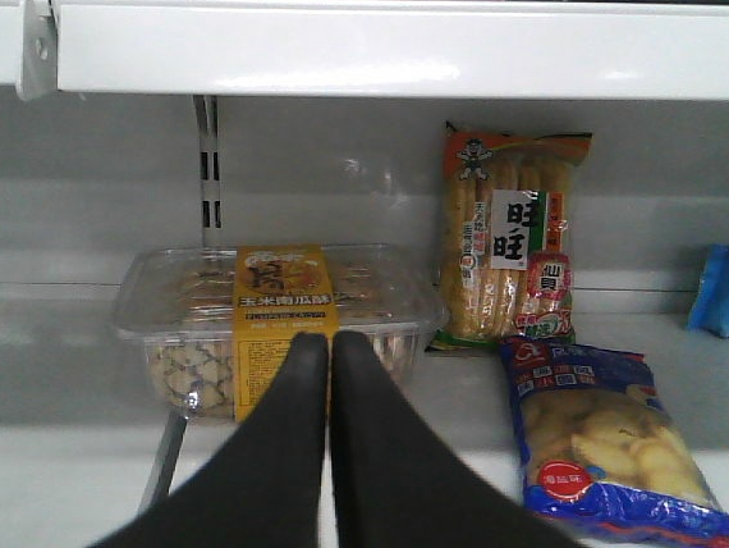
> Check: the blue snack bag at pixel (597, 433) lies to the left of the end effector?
no
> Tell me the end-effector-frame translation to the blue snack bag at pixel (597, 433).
7.0 inches to the right, 8.2 inches down, 9.3 inches forward
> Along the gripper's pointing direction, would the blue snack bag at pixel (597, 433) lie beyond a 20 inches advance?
no
